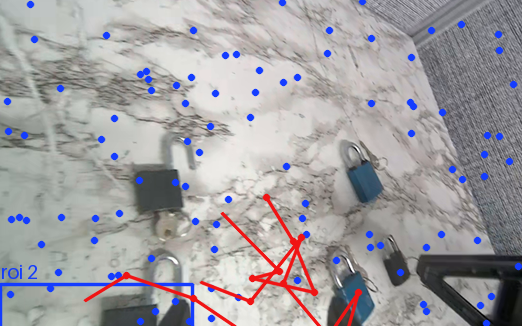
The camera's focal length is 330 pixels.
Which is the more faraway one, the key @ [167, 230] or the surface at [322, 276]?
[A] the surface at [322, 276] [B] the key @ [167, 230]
[A] the surface at [322, 276]
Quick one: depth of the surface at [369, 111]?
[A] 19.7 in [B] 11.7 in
[A] 19.7 in
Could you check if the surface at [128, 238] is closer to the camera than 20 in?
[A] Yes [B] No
[A] Yes
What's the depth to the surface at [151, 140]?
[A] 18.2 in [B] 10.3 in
[B] 10.3 in
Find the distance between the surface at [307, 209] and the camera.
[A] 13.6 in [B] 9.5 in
[A] 13.6 in
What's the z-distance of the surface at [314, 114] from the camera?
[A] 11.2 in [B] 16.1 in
[B] 16.1 in
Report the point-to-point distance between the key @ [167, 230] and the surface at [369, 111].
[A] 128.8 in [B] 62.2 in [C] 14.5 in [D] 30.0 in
[C] 14.5 in
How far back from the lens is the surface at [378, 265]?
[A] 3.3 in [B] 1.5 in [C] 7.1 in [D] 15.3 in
[D] 15.3 in
